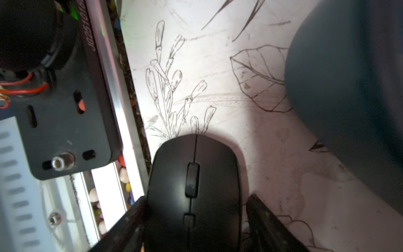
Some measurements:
the surface at (254,64) camera depth = 9.3 centimeters
viewer distance to the black mouse @ (194,170) = 8.2 centimeters
the rail @ (115,108) camera distance = 10.4 centimeters
the surface at (72,224) depth estimate = 11.3 centimeters
the surface at (121,81) → the rail @ (115,108) length = 2.0 centimeters
the surface at (121,81) camera distance = 10.5 centimeters
